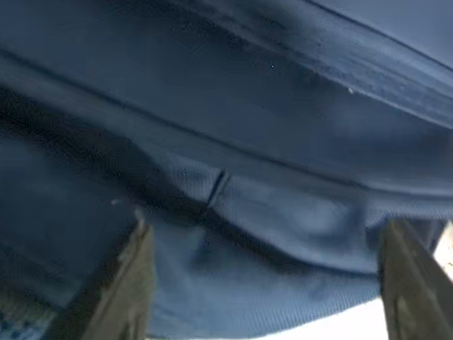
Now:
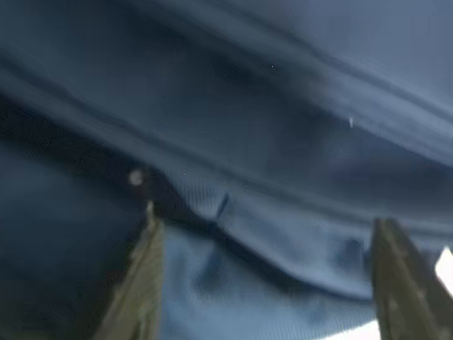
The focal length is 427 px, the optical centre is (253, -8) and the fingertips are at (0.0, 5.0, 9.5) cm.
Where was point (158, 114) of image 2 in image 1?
[144, 87]
